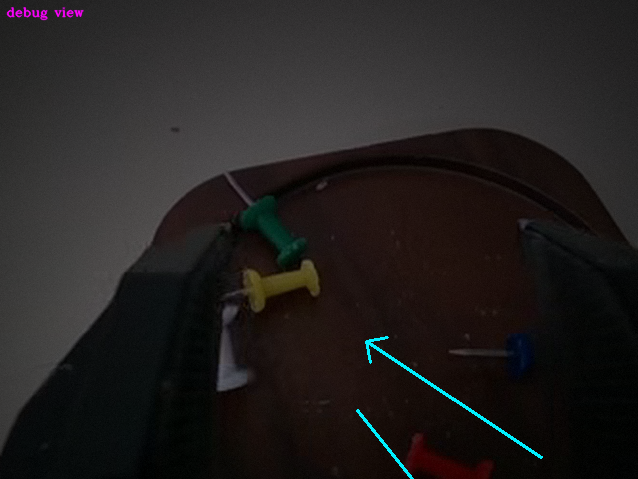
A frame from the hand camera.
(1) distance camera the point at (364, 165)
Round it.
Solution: 17 cm
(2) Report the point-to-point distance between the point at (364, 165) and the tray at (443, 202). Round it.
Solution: 2 cm
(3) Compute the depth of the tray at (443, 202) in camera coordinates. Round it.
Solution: 17 cm
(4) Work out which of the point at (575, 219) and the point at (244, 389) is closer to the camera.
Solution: the point at (244, 389)
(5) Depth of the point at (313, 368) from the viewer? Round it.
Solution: 14 cm
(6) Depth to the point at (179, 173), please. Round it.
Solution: 18 cm
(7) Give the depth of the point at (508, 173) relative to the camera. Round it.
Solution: 17 cm
